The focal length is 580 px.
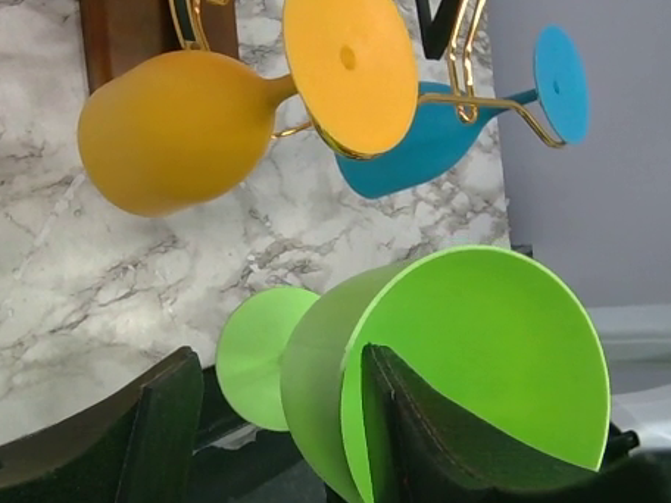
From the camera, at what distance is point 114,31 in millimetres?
427

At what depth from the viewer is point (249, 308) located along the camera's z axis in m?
0.291

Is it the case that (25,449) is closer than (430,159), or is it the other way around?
(25,449)

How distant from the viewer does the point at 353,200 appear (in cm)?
64.0

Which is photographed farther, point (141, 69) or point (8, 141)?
point (8, 141)

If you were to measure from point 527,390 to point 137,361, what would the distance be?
347mm

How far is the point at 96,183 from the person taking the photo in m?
0.312

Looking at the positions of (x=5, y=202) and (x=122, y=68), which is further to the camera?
(x=122, y=68)

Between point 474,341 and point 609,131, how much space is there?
729mm

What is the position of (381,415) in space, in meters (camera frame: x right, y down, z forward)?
(0.009, 0.032, 0.111)

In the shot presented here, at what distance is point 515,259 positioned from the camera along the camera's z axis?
15.8 cm

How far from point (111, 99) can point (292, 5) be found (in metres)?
0.132

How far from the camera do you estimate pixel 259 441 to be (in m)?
0.533

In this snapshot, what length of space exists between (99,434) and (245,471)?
0.472 metres

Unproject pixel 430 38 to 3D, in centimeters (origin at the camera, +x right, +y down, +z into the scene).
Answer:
(4.9, -11.0, 30.8)

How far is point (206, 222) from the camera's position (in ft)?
1.641

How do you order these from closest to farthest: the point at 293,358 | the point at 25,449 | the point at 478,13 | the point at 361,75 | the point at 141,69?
the point at 25,449
the point at 293,358
the point at 361,75
the point at 141,69
the point at 478,13

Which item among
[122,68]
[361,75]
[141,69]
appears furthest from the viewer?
[122,68]

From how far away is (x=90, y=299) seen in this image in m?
0.423

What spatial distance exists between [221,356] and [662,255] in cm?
71.6

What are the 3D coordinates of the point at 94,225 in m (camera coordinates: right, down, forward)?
(-0.182, -0.019, 0.428)

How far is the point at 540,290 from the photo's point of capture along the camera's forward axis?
0.165 m

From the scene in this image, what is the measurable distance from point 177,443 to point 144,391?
18mm
